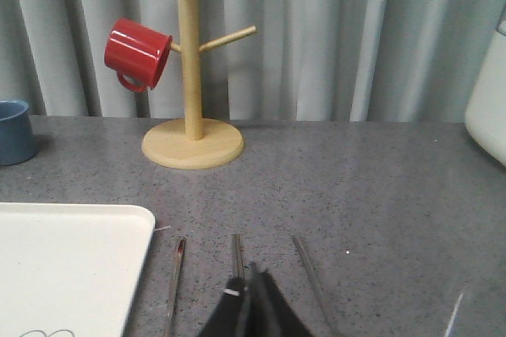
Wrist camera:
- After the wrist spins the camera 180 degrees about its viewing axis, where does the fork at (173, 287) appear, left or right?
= right
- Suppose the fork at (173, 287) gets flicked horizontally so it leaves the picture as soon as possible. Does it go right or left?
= left
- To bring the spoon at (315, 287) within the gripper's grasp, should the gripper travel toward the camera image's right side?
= yes
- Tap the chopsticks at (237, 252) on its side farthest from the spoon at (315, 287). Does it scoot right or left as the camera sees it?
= right
